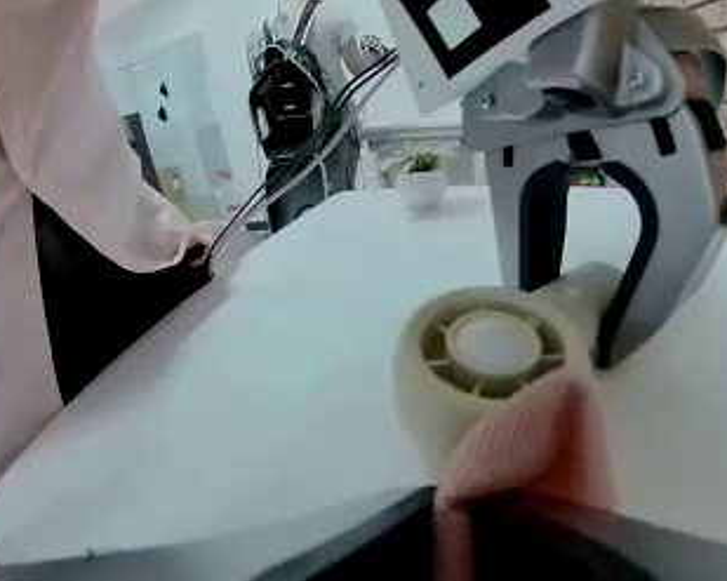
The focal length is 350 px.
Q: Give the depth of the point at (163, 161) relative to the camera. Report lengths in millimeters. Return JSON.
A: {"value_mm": 3506}
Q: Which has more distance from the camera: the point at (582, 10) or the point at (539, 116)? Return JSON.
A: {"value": "point at (539, 116)"}
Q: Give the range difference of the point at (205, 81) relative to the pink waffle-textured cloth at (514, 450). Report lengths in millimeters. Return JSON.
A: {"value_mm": 2764}
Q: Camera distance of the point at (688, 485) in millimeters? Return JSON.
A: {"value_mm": 85}
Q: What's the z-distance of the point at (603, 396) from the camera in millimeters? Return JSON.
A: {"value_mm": 135}
